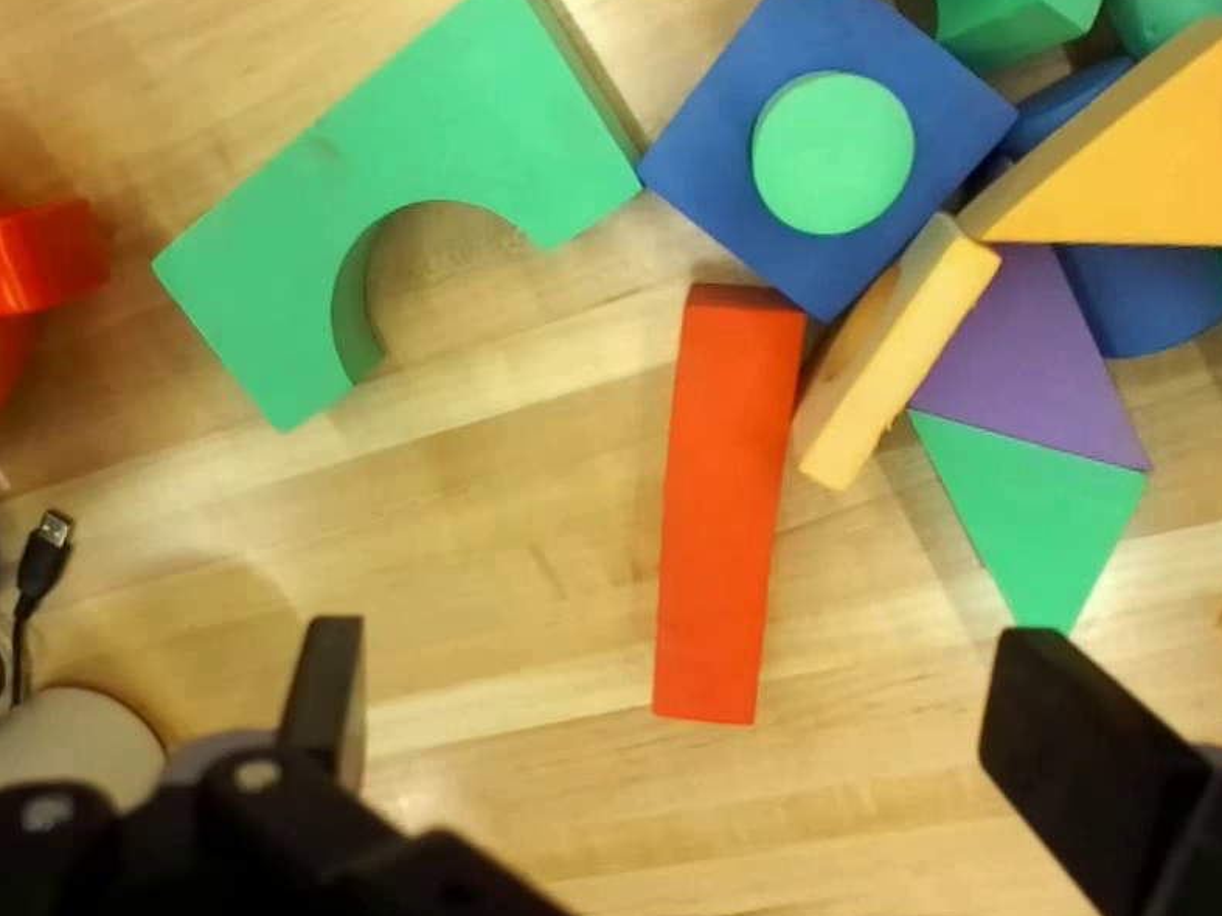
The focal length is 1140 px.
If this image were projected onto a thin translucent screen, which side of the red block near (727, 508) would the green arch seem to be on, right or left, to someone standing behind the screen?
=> Right.
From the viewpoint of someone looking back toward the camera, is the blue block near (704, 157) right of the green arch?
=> No.
